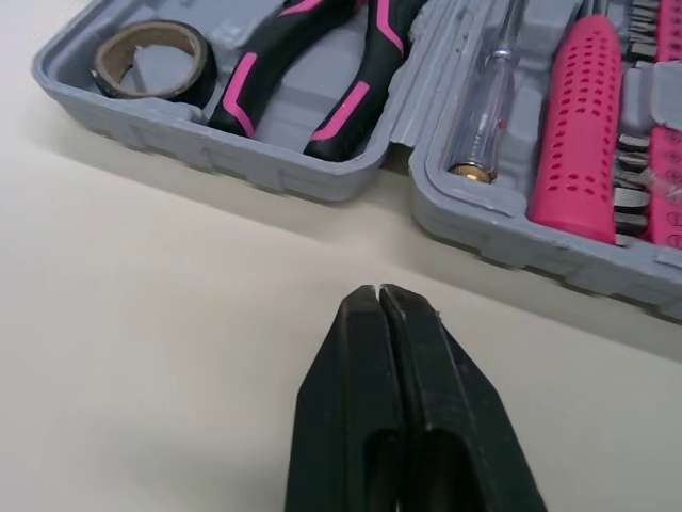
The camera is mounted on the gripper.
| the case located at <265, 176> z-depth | 5.0 inches |
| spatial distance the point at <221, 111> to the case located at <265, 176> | 0.9 inches |
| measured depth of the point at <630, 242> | 4.3 inches |
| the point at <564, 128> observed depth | 5.1 inches |
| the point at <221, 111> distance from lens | 4.9 inches |
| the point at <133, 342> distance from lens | 4.5 inches |
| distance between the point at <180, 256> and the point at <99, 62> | 2.9 inches |
